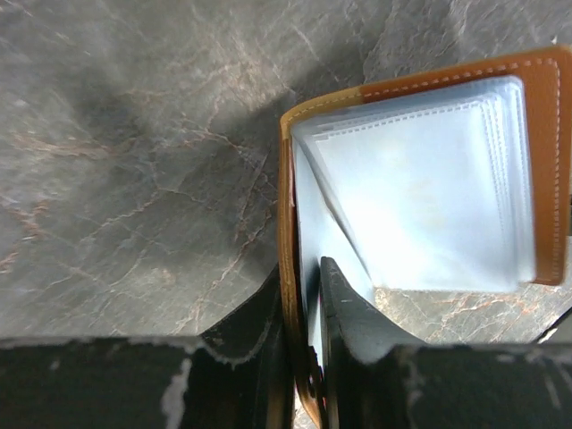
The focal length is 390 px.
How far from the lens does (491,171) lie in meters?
0.110

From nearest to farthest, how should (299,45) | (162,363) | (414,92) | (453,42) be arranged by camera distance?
(162,363) → (414,92) → (299,45) → (453,42)

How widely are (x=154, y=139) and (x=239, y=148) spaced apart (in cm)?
2.9

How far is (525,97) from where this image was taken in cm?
10.1

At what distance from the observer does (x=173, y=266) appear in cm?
14.9

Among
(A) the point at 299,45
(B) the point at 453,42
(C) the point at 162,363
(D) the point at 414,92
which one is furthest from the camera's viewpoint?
(B) the point at 453,42

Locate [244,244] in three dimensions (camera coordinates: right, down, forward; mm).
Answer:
(-16, 12, 157)

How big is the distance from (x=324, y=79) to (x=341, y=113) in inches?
1.10

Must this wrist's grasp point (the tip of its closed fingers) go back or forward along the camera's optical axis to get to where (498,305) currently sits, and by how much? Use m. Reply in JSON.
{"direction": "forward", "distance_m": 0.097}

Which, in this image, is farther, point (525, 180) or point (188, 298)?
point (188, 298)

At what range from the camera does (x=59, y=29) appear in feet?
0.357

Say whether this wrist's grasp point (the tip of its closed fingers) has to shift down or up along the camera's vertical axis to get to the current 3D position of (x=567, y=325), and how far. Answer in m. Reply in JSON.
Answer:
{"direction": "down", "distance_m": 0.072}

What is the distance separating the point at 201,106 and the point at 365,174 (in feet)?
0.193

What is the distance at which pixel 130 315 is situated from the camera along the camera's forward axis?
0.151 m

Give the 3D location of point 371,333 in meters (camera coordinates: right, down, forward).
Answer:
(0.017, 0.023, 0.075)

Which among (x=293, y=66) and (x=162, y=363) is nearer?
(x=162, y=363)

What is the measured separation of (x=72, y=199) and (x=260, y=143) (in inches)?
2.53

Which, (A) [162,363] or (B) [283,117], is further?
(B) [283,117]

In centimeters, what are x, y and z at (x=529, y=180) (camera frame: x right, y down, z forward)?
(7.5, -1.0, 11.4)

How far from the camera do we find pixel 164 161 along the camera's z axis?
0.133 m

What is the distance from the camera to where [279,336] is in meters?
0.075

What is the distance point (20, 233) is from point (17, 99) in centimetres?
4.1

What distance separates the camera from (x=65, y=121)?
118 mm

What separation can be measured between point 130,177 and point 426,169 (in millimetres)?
96

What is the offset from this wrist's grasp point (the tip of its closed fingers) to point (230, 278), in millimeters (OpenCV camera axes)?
(-31, 7, 12)

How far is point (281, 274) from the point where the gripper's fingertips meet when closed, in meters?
0.047

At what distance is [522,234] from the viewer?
12.8 centimetres
